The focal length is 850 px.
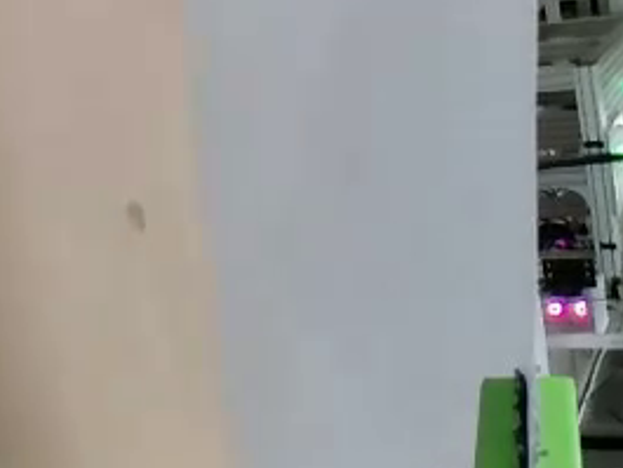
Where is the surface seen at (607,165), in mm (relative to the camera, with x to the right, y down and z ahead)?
(774, -175, 2135)

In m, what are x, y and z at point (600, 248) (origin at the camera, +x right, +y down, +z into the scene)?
(0.822, 0.047, 2.339)

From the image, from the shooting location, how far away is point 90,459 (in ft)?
1.26

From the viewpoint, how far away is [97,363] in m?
0.39

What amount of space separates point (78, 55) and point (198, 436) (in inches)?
8.10

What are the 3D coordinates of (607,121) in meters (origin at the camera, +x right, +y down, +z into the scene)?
(0.806, -0.306, 2.214)

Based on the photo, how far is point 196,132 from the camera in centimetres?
45.4

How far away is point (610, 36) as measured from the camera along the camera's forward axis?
7.879 feet

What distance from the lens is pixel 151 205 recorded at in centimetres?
42.4

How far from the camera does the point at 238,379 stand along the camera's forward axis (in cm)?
46.7

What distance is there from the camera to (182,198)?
442 mm

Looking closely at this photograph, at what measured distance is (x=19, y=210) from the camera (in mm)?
352

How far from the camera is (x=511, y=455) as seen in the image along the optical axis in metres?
0.12
